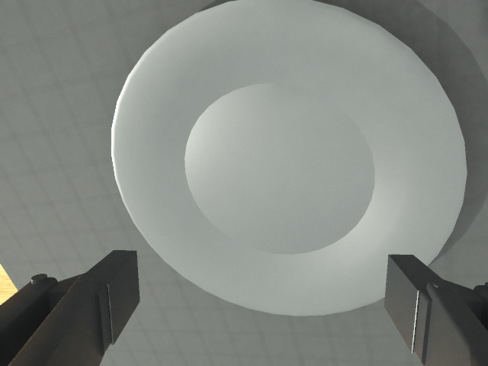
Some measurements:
the plate at (287, 155) position wrt fingertips	Right 0.7 inches, then up 1.2 inches, then forward 5.4 inches
tip-to-point at (182, 14) offset	Left 2.1 inches, then up 4.8 inches, then forward 5.0 inches
the point at (377, 255) lateral side vs the fingertips	Right
the point at (38, 89) separation from fingertips	10.1 inches
